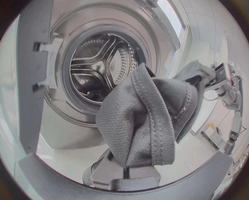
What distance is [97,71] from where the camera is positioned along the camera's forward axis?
1.387 ft

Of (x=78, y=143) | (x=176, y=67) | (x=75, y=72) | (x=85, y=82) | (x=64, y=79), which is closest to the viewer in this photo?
(x=64, y=79)

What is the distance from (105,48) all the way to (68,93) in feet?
1.227

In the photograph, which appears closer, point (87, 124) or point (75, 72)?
point (87, 124)

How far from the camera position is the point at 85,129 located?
0.259 m

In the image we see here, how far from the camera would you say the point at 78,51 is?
1.002 feet

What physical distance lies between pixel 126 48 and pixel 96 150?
736 millimetres

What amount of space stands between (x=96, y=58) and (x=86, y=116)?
1.159 ft

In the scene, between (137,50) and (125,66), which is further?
(125,66)

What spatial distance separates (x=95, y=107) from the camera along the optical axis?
27.9cm

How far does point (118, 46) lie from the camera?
1.345 ft

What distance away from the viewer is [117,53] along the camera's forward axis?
0.431 meters

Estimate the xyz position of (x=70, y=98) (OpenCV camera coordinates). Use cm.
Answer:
(-16.8, -0.3, 17.3)

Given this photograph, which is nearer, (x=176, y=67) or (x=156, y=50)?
(x=156, y=50)

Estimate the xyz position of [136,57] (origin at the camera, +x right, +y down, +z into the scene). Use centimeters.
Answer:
(5.1, -18.7, 26.6)

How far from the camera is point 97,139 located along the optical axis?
0.344 metres

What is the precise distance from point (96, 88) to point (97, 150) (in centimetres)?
44.0

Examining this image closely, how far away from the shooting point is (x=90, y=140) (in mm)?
317

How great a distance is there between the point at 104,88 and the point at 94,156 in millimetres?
487

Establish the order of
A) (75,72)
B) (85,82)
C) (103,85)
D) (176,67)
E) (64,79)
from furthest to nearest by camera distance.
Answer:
(176,67), (103,85), (85,82), (75,72), (64,79)

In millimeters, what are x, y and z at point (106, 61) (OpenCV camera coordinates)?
(-125, -255, 411)

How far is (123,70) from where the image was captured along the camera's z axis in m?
0.537

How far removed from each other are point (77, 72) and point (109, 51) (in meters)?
0.254
